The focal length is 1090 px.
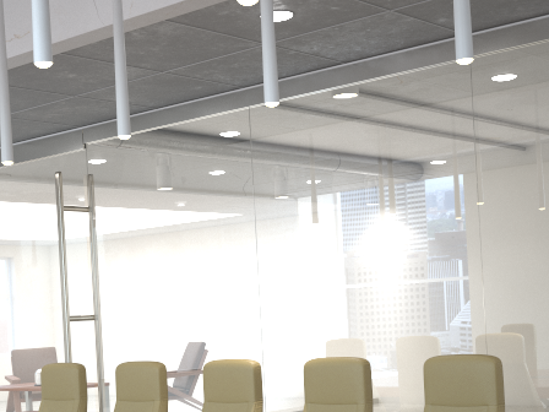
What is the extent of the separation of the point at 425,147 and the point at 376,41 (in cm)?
83

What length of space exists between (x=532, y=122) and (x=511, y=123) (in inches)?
5.9

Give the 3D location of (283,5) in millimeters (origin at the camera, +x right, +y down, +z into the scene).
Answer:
(51, -1187, 6641)

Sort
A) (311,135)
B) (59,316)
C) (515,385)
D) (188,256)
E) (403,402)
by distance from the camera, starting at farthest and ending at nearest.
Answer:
1. (59,316)
2. (188,256)
3. (311,135)
4. (403,402)
5. (515,385)

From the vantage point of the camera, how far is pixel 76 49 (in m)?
7.34

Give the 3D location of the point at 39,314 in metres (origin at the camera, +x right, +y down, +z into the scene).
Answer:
(-2.30, 1.06, 10.50)

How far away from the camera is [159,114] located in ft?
31.1

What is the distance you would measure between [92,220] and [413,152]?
3.48 meters

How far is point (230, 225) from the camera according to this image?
353 inches

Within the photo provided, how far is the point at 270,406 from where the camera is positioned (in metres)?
8.62

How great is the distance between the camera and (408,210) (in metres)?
7.89

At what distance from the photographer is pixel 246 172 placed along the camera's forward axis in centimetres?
888

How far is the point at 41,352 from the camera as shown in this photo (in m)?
10.5

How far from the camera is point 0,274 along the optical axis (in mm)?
10912

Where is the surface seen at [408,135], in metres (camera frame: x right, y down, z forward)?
(0.96, -0.50, 7.92)

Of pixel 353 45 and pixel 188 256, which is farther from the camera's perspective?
pixel 188 256

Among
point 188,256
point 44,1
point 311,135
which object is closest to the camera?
point 44,1

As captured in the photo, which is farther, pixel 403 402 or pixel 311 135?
pixel 311 135

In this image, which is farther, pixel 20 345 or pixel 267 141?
pixel 20 345

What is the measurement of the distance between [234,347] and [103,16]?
3203 millimetres

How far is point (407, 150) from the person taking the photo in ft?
26.0

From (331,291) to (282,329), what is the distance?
570 mm

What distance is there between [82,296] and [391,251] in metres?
3.44
